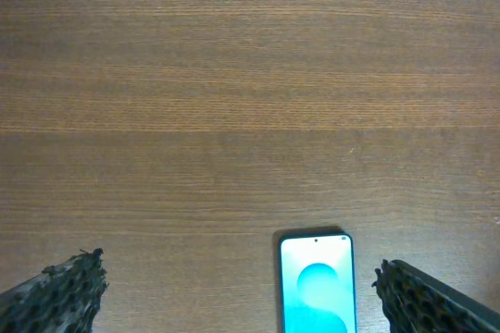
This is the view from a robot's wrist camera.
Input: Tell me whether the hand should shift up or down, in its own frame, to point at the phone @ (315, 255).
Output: Down.
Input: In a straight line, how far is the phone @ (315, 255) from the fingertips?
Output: 8.8in.
